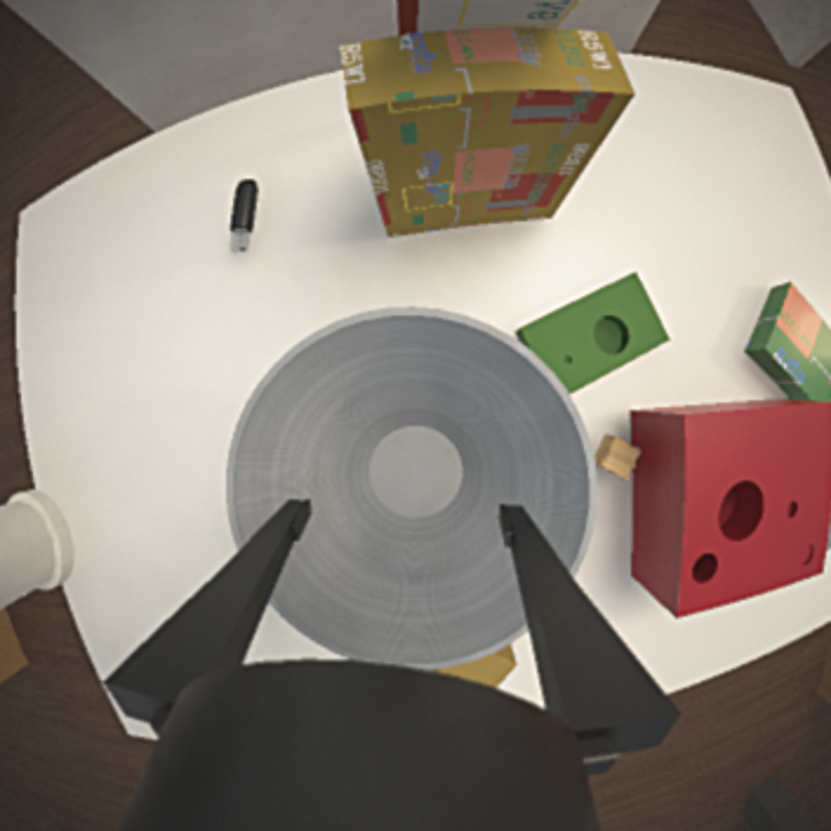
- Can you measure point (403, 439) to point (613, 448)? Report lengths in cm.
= 13.0
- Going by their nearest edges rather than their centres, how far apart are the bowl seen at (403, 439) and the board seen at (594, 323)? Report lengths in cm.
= 4.7
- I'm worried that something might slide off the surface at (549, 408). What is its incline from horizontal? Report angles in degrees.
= 62
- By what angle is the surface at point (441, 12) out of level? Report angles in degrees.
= 68
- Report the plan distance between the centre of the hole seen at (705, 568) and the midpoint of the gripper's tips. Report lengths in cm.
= 17.4
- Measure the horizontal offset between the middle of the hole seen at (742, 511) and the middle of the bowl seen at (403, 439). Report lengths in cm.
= 19.0
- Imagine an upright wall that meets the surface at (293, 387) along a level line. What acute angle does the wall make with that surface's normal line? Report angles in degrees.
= 61
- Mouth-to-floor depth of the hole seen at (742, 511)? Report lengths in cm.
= 2.9
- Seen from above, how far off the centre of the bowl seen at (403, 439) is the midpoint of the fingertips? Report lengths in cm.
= 0.5
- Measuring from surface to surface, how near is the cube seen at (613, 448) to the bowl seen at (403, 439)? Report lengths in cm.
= 6.0
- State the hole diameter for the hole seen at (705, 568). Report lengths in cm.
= 1.9
